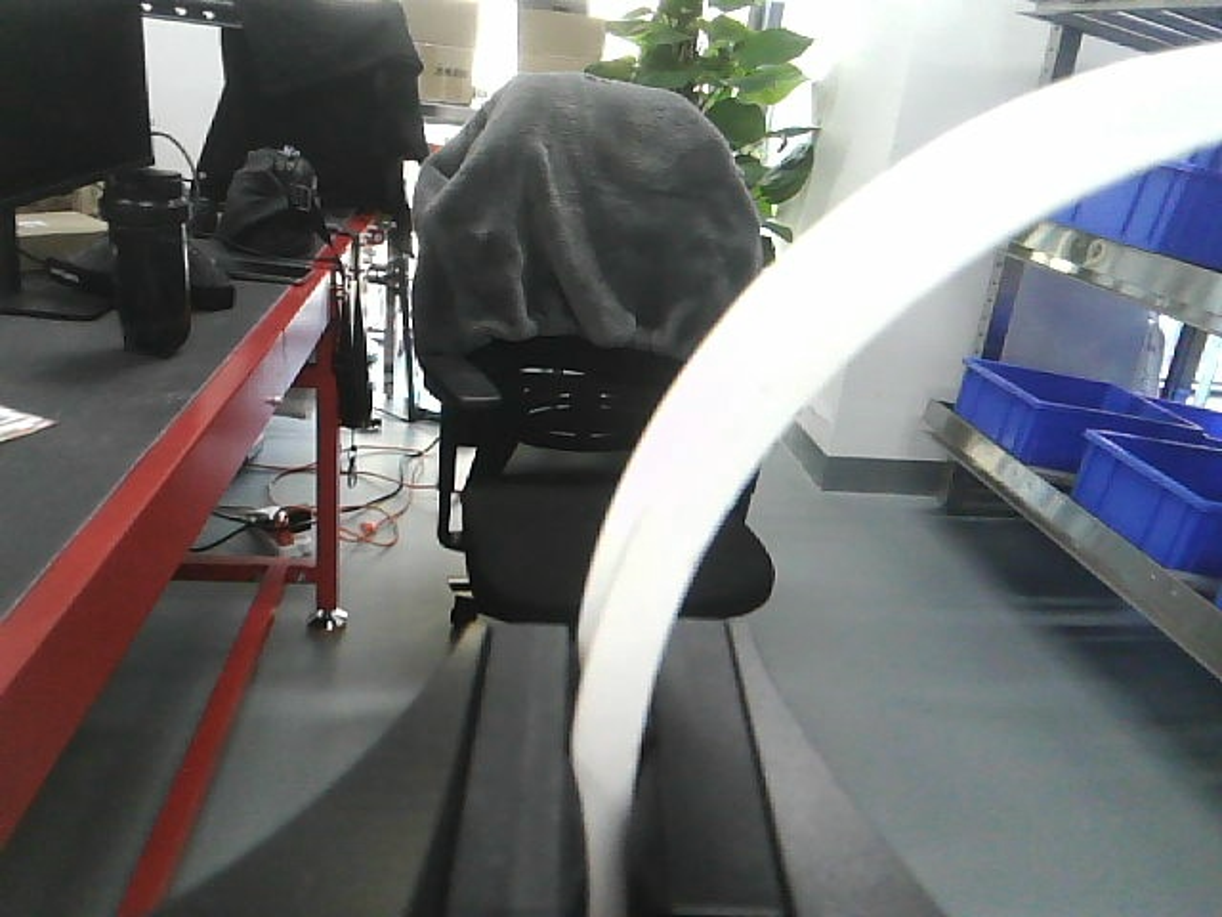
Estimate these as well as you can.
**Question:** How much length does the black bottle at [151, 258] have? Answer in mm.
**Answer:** 213mm

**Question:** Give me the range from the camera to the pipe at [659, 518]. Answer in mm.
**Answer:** 85mm

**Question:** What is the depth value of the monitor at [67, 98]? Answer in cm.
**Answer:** 120.6cm

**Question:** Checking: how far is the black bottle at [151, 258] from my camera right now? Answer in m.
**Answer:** 1.062m

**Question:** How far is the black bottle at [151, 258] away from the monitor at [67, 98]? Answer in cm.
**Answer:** 31.9cm

